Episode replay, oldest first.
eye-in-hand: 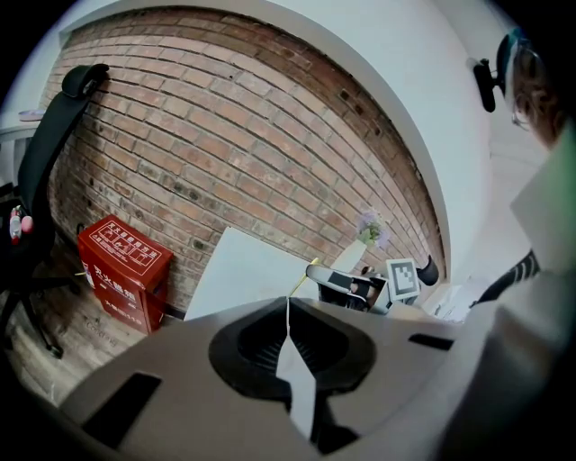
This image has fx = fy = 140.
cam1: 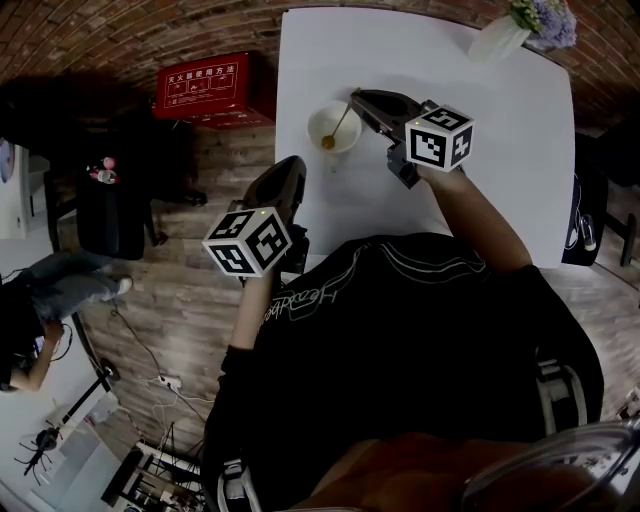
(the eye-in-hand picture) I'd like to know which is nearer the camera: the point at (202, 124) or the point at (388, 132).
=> The point at (202, 124).
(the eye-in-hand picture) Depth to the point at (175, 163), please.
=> 13.7 inches.
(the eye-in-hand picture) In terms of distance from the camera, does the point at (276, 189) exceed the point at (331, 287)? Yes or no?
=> Yes.
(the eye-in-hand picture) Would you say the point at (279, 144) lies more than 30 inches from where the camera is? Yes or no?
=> No.
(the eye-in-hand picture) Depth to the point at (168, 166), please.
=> 13.6 inches.
